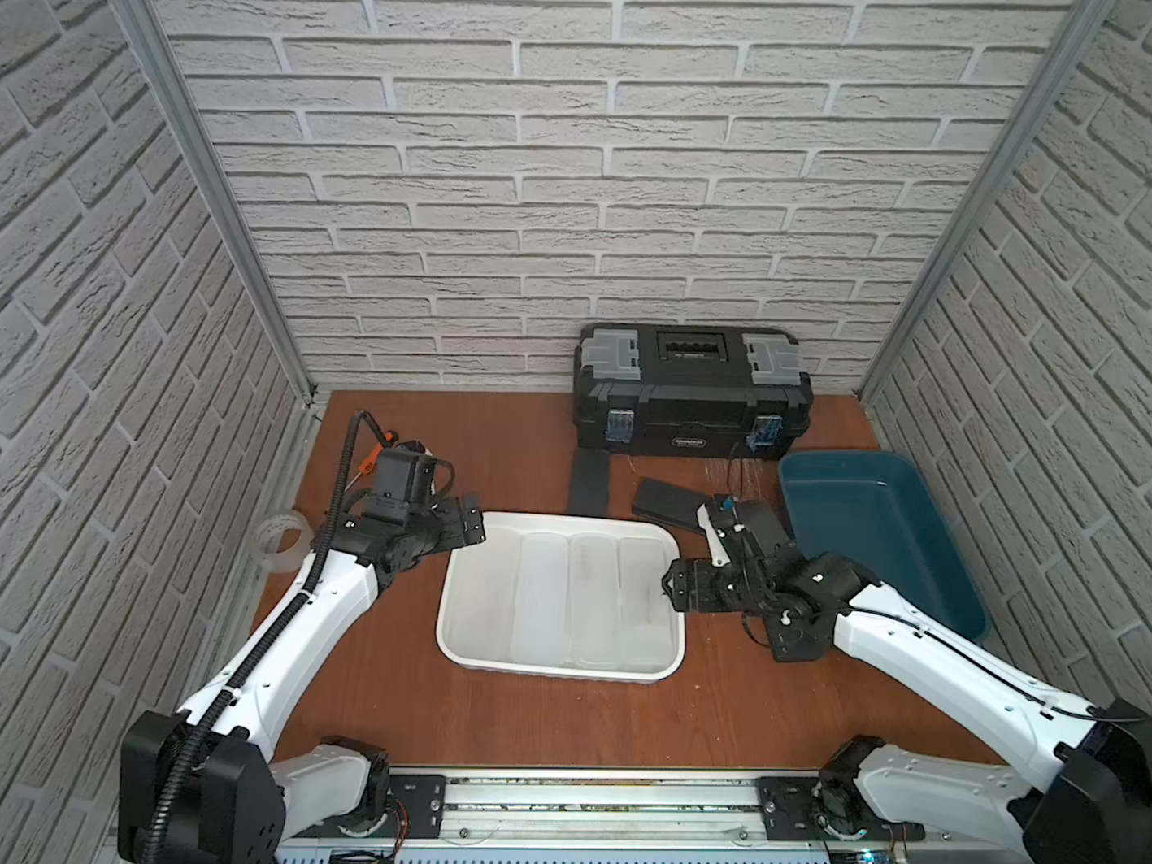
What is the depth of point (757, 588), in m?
0.646
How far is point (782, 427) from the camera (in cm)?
101.9
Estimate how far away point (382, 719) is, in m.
0.831
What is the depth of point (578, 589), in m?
0.924
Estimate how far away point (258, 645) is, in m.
0.466
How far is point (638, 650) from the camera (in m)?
0.842
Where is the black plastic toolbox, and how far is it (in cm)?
(641, 388), 99.8 cm
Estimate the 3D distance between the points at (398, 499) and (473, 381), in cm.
66.4
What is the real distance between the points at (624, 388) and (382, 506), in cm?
50.4
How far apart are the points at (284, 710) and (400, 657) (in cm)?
45.1
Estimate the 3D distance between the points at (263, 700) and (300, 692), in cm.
4.8
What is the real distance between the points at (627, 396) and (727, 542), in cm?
40.4
